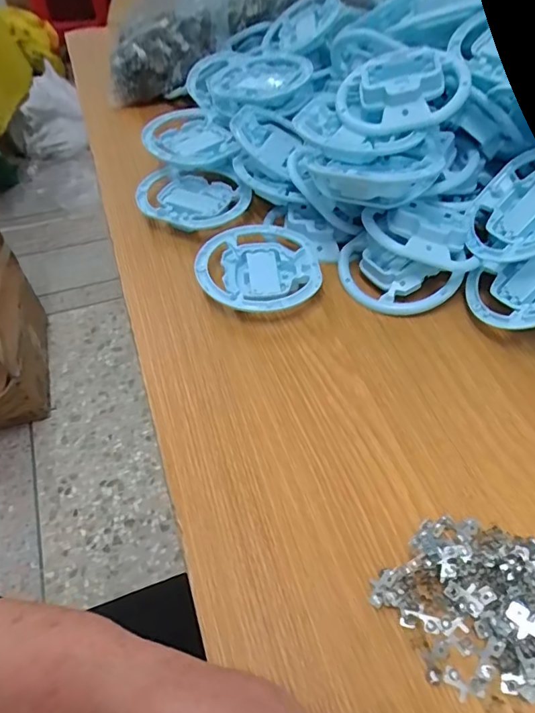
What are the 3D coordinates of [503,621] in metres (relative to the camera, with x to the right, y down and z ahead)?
(0.125, 0.140, 0.250)

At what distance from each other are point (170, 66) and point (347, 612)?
2.083 ft

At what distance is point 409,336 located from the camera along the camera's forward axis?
1.305ft

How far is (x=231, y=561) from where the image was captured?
280 mm

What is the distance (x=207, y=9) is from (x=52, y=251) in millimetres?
1705

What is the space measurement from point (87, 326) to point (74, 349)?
8.2cm

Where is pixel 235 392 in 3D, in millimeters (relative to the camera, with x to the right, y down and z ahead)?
(-23, 26, 362)

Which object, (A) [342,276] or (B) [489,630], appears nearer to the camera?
(B) [489,630]

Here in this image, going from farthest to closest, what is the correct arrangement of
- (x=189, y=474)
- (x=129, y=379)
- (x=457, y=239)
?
(x=129, y=379) > (x=457, y=239) > (x=189, y=474)

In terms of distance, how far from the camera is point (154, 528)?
3.585ft

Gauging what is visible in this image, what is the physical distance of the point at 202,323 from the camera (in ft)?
1.356

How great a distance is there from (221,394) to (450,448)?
0.164 meters

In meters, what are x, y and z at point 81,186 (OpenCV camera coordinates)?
(-0.872, -0.795, 2.442)

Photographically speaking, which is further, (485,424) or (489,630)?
(485,424)

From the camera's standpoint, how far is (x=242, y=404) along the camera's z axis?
1.160 feet

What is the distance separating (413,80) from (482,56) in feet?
0.296

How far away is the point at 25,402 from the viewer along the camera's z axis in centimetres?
126.0

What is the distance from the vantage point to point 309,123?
1.352 feet

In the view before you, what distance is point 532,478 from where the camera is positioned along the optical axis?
31.6 centimetres

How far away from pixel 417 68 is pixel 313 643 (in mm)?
413

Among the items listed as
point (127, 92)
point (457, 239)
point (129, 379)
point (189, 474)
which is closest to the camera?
point (189, 474)

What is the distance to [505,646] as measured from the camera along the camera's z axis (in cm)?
24.4

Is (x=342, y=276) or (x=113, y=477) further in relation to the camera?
(x=113, y=477)
